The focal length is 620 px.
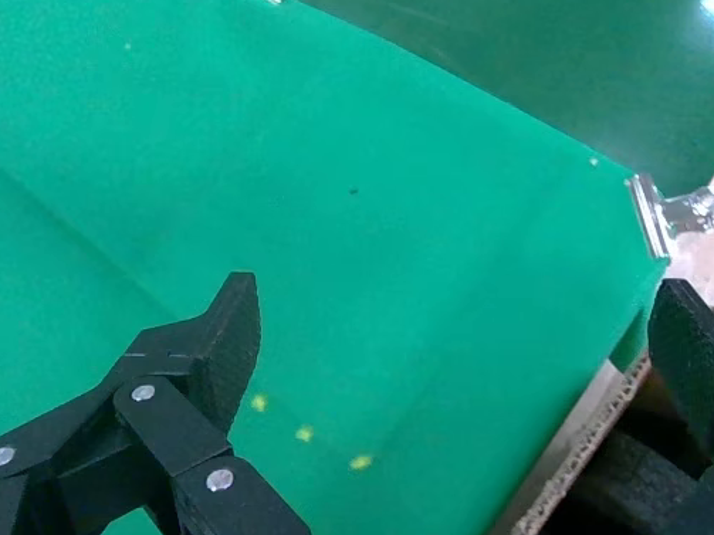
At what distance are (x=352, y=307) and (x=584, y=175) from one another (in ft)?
0.73

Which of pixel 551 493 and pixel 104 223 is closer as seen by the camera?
pixel 551 493

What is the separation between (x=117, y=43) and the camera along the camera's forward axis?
708 millimetres

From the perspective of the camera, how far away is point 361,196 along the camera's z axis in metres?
0.55

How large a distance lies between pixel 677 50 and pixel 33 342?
0.64 meters

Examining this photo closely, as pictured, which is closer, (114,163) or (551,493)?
(551,493)

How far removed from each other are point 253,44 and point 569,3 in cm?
31.8

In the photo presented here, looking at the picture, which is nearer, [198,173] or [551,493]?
[551,493]

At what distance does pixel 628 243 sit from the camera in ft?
1.55

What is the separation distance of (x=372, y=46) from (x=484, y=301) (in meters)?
0.28

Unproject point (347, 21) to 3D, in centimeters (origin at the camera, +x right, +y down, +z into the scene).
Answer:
(-0.9, -24.8, 62.6)

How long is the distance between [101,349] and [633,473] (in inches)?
17.98

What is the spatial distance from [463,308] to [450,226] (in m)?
0.07

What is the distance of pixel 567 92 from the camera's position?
528 mm

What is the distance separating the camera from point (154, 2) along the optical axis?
713 millimetres

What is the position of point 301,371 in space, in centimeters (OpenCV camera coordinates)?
(-4.4, 8.5, 51.7)

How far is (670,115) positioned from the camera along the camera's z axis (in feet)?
1.62

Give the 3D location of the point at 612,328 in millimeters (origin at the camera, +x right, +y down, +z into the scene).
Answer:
(195, 47, 455)

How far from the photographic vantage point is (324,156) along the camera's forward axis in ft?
1.89

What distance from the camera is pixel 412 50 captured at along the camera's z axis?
591 mm

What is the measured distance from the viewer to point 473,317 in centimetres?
48.8
